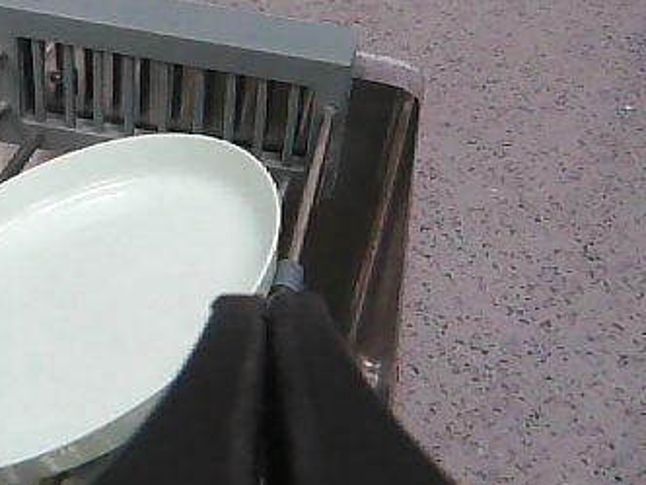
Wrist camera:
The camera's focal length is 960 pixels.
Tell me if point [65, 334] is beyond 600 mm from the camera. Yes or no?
no
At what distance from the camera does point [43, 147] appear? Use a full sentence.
In this image, the depth of point [43, 147] is roughly 519 mm.
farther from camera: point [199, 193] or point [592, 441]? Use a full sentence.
As for point [199, 193] and point [592, 441], the farther away is point [199, 193].
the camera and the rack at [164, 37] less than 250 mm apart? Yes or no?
no
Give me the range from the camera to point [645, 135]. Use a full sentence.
Measured from the camera, point [645, 135] is 452 mm away.
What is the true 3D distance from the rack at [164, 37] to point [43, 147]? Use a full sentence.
Between the rack at [164, 37] and point [43, 147], the distance is 99 mm.
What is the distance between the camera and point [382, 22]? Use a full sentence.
In camera coordinates, point [382, 22] has a depth of 512 mm.
